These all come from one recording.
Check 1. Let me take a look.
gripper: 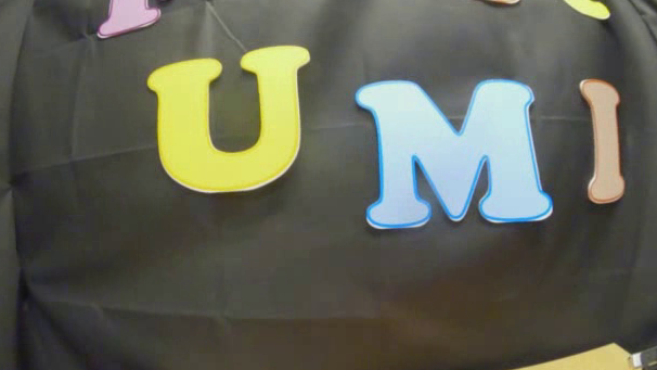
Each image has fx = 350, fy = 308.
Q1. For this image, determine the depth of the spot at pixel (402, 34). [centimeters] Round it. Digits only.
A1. 73

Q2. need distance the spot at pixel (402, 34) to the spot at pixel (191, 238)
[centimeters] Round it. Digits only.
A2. 71

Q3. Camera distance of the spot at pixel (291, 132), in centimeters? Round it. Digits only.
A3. 71

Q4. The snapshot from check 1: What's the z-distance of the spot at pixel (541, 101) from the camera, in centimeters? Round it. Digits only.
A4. 66

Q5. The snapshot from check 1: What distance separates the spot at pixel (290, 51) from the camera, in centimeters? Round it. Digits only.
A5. 74

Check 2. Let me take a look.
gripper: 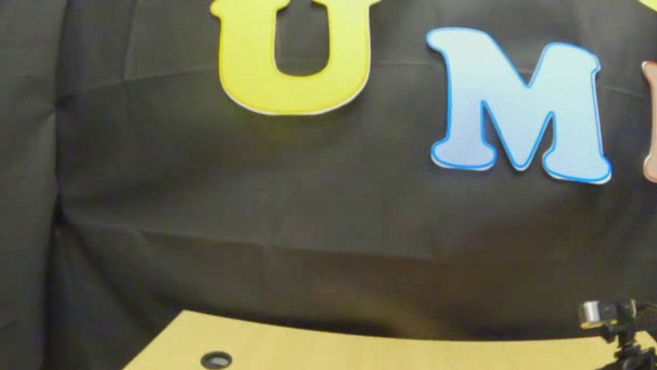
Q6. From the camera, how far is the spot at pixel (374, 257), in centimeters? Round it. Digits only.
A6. 66

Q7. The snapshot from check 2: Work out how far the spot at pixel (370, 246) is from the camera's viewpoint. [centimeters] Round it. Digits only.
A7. 66

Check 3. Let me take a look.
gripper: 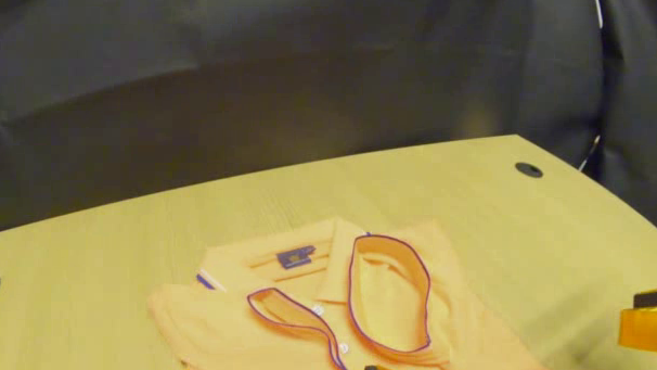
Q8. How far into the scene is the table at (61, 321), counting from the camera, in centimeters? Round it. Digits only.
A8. 25

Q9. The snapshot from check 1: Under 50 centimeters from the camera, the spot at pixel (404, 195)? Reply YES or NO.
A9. NO.

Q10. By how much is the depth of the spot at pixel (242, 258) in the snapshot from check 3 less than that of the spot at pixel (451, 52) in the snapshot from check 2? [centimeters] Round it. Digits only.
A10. 29

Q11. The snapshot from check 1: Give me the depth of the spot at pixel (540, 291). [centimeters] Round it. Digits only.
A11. 61

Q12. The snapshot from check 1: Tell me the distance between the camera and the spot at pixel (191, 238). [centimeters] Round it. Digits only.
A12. 69

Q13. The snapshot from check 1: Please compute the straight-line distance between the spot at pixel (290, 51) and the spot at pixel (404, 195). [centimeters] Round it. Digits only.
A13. 44

